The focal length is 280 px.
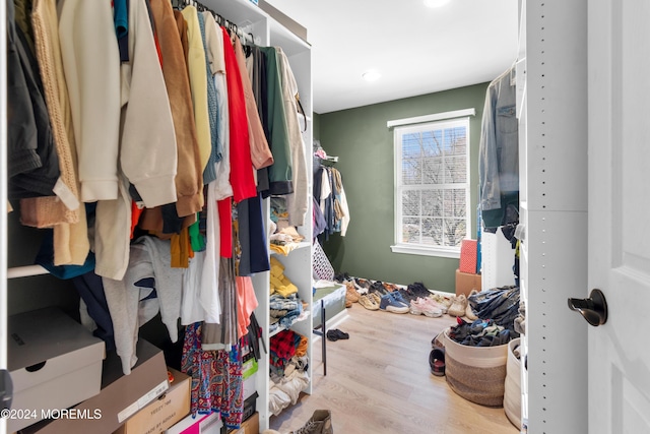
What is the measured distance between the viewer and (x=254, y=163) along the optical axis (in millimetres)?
1052

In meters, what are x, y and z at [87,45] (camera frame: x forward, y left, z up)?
(0.69, 0.60, 0.43)

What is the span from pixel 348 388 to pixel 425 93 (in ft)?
10.7

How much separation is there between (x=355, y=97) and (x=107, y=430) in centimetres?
362

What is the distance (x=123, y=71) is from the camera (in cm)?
75

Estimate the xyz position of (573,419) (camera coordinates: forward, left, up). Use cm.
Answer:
(71, -64, -52)

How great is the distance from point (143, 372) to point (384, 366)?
1.64 meters

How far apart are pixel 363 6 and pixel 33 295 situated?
235cm

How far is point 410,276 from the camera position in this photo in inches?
142

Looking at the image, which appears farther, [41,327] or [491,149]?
[491,149]

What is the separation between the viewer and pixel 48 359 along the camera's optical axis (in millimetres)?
736

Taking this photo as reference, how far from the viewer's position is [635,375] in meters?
0.44

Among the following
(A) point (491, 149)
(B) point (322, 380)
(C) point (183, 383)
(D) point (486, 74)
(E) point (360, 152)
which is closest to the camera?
(C) point (183, 383)

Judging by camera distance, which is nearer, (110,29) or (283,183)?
(110,29)

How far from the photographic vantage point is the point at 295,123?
129 cm

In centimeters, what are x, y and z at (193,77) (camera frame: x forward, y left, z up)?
(90, 43, 46)

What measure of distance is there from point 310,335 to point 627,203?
5.49 ft

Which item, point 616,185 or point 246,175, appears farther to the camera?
point 246,175

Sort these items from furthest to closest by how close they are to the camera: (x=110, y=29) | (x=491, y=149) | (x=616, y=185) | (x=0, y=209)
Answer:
1. (x=491, y=149)
2. (x=110, y=29)
3. (x=616, y=185)
4. (x=0, y=209)

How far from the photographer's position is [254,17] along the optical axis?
1.35 meters

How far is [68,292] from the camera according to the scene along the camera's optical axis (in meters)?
1.11

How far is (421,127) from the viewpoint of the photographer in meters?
3.50

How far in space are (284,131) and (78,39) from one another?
654mm
